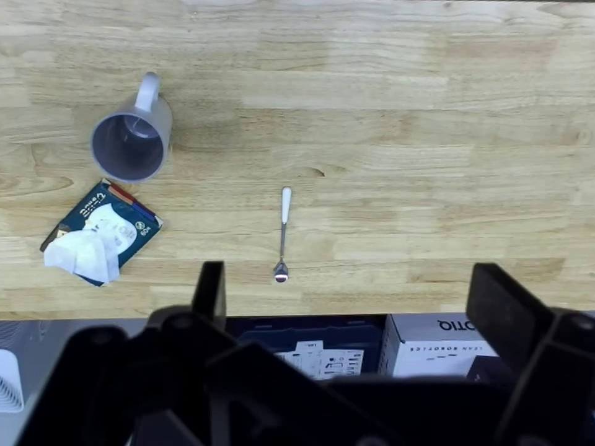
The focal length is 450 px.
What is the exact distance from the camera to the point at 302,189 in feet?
2.280

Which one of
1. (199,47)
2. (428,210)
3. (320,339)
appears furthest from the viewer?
(320,339)

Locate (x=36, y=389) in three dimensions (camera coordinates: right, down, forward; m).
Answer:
(-0.728, 0.466, 1.215)

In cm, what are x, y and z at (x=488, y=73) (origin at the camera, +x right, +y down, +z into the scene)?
(25.8, -20.3, 63.9)

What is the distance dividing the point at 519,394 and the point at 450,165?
65.9cm

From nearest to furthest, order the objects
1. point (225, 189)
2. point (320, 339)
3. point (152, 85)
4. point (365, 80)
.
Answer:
point (152, 85) → point (365, 80) → point (225, 189) → point (320, 339)

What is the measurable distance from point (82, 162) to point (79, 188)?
0.044 metres

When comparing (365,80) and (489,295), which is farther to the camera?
(365,80)

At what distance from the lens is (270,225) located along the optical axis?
2.368 feet

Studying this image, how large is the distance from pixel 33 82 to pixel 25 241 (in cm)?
25.6

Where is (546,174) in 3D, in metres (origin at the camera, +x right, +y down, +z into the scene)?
(0.380, -0.074, 0.730)

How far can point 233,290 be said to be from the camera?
780 millimetres

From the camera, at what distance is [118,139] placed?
0.568m

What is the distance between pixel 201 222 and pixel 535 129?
513mm

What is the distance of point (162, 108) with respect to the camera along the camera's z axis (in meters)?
0.566

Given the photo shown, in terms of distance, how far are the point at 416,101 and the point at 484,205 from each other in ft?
0.713

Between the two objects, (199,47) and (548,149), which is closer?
(199,47)

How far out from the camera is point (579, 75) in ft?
2.148

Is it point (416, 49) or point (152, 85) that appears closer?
point (152, 85)

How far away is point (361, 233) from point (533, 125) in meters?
0.291

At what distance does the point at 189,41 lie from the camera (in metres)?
0.572

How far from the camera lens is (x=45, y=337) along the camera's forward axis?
1258 millimetres

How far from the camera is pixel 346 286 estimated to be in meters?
0.802
